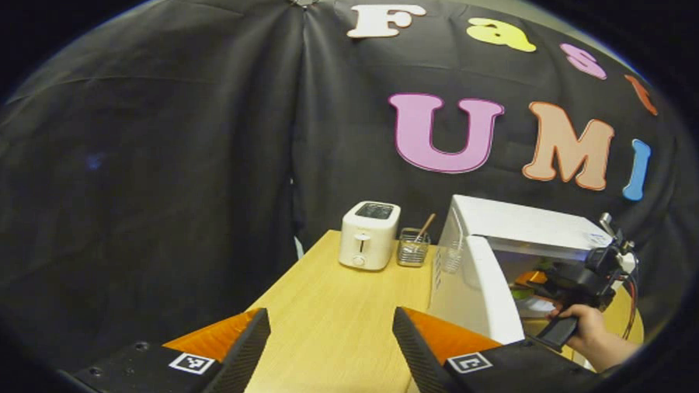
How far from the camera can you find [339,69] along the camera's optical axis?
28.39 inches

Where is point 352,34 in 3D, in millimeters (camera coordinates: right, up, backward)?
(24, 626, -671)

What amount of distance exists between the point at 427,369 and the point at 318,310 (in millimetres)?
431

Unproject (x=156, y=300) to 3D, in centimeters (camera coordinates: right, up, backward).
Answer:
(-46.9, -27.6, -41.5)

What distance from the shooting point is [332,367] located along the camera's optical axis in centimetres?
30.4

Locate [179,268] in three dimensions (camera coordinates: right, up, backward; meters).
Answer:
(-0.419, -0.192, -0.481)

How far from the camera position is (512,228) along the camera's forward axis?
1.280ft

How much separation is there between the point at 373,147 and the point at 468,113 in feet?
1.043

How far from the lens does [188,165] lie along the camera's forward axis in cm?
48.2

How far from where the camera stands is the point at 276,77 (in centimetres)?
66.4

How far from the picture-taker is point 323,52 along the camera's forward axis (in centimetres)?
71.6

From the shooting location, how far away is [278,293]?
19.46 inches

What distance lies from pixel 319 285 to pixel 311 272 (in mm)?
64

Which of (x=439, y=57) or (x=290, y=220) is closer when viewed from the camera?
(x=439, y=57)

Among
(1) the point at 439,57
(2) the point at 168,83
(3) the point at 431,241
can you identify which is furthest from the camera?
(3) the point at 431,241

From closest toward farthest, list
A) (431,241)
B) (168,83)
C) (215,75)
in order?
(168,83), (215,75), (431,241)

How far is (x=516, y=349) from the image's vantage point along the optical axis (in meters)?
0.065

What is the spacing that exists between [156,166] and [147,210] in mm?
109

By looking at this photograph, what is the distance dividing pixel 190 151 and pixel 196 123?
7.9 cm

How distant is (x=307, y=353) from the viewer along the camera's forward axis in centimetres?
33.0

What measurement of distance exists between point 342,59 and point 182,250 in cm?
80.1

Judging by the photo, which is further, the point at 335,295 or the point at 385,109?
the point at 385,109

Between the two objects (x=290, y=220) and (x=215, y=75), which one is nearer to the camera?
(x=215, y=75)
